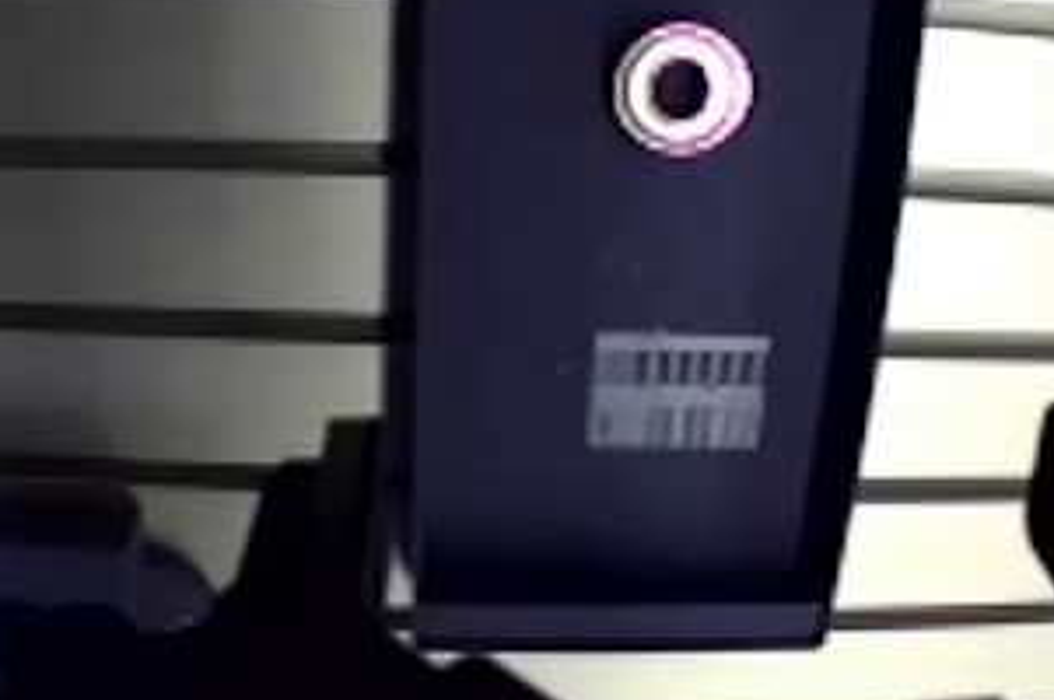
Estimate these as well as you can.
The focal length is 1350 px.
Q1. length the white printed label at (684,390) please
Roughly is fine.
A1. about 2 in

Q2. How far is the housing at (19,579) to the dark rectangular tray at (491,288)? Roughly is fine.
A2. about 7 in

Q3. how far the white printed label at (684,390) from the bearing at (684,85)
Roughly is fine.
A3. about 4 in

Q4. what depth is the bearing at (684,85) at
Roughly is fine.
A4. about 14 in

